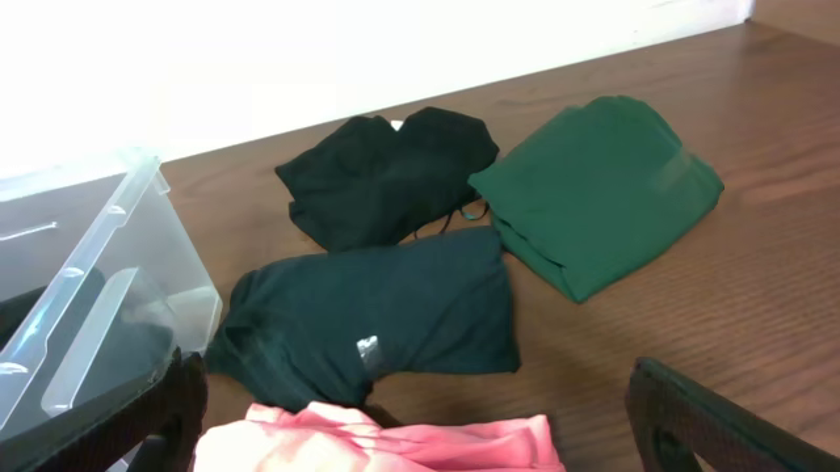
Relative to my fingertips, how far to the side is the green garment @ (x=597, y=190)? Use cm.
13 cm right.
From fingertips to the dark teal garment @ (x=374, y=321), what's the distance? Use cm.
Approximately 17 cm.
How far away does the green garment @ (x=597, y=190) sit from the point where this was shot? Use cm.
Approximately 31 cm.
